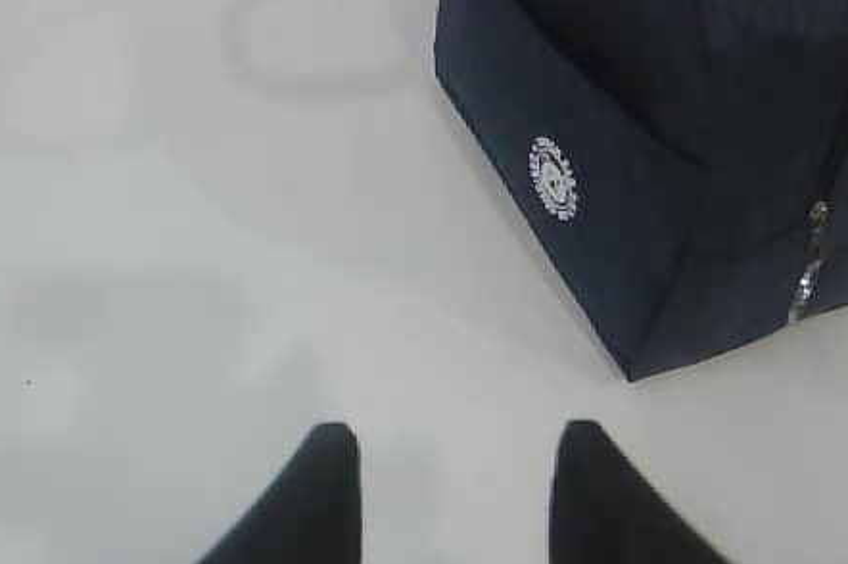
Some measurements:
- To look directly at the lunch bag at (710, 14), should a person sharing the camera's viewpoint turn left or right?
- Right
- Would a gripper entering from the left border of the photo reach the lunch bag at (710, 14) sooner than one entering from the right border?
- No
